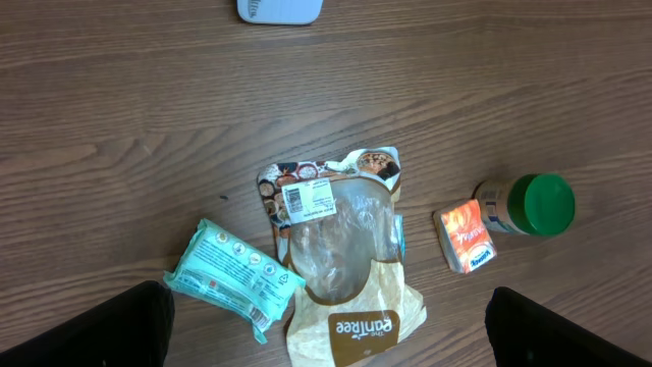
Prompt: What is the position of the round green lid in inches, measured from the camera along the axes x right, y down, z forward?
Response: (8.8, 0.5, 13.5)

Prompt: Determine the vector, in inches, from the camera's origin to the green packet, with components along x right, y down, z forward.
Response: (-3.8, 3.5, 12.6)

